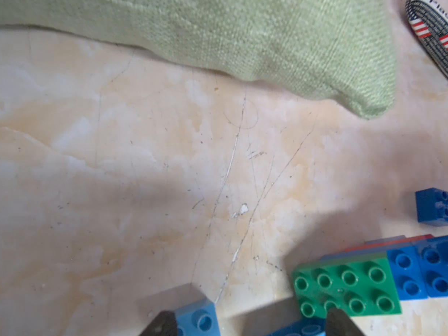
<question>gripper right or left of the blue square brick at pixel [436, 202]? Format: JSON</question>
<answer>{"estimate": "left"}</answer>
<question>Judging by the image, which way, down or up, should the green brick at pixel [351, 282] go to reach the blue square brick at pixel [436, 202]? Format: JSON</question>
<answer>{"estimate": "up"}</answer>
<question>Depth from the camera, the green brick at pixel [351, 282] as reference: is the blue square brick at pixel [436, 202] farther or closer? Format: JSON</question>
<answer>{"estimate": "farther"}</answer>
